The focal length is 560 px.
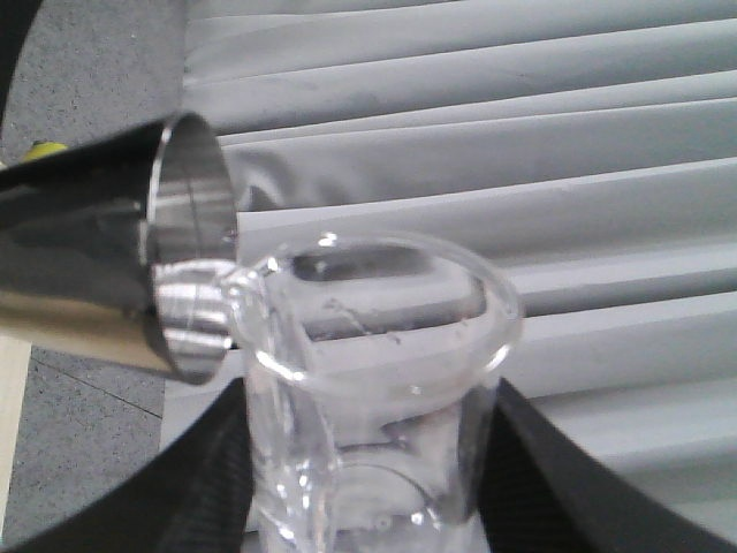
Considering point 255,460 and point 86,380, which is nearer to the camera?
point 255,460

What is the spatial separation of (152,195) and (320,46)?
77.2 cm

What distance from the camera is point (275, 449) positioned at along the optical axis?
0.093 m

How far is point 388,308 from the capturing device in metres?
0.134

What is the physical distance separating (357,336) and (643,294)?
0.555 meters

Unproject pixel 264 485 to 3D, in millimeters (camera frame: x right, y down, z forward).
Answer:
(-19, 39, 101)

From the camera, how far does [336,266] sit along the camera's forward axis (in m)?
0.128

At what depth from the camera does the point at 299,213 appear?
666 millimetres

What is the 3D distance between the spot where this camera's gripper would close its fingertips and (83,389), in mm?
411

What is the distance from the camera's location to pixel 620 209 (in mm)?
651

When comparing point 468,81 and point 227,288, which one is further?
point 468,81

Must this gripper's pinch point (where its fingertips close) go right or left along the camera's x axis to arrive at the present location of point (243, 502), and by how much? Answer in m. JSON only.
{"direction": "left", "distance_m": 0.022}

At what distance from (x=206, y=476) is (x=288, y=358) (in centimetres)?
3.3

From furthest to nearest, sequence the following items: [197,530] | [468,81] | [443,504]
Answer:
[468,81], [443,504], [197,530]

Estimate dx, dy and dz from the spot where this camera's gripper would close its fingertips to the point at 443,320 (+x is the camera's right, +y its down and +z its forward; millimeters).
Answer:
(18, -17, 29)

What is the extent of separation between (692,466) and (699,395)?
89mm

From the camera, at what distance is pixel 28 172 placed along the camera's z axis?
8.8cm

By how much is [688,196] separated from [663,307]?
0.152 metres

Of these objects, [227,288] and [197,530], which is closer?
[197,530]

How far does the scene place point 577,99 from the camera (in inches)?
27.56

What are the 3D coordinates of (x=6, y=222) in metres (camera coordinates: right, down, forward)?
(-0.055, -0.006, 0.086)

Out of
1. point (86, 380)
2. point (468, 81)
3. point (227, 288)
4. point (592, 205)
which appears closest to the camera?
point (227, 288)

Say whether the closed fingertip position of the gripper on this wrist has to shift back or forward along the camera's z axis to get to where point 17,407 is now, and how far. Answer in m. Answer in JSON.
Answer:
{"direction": "forward", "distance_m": 0.227}

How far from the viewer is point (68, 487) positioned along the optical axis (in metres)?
0.415

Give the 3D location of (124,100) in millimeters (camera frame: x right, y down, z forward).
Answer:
(-261, -172, 599)

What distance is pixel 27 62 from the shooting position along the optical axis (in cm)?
43.4

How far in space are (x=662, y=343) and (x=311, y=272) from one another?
54.8 cm
